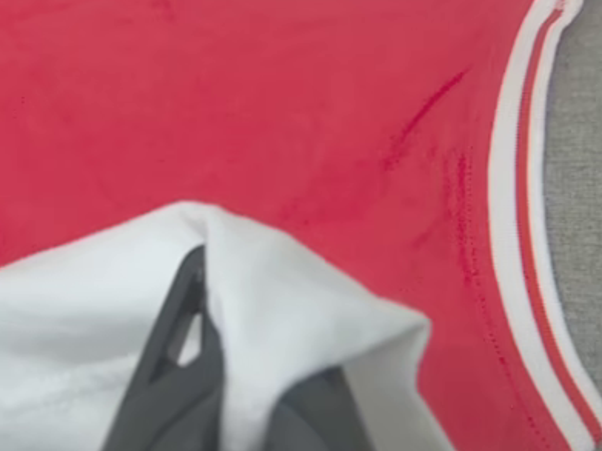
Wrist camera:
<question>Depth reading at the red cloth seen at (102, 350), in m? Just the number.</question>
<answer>0.116</answer>
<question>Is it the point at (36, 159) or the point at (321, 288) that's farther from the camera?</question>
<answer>point at (36, 159)</answer>
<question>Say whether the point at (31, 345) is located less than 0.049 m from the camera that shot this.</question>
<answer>nope</answer>
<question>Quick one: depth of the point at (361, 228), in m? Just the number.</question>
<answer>0.236</answer>
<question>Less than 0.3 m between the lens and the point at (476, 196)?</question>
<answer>yep</answer>
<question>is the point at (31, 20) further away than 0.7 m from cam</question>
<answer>nope</answer>
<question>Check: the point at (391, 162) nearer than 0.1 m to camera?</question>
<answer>nope</answer>
